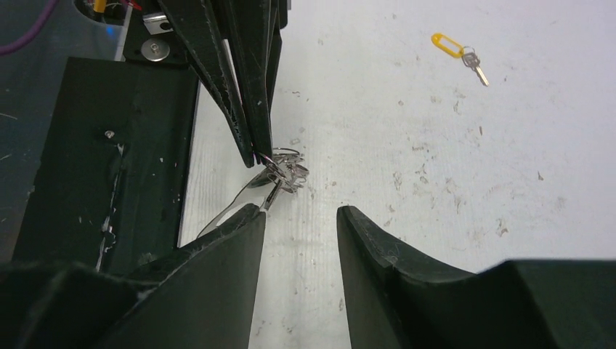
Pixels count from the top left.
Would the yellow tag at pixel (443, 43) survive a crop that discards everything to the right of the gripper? No
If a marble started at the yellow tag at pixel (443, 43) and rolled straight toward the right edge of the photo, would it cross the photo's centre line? No
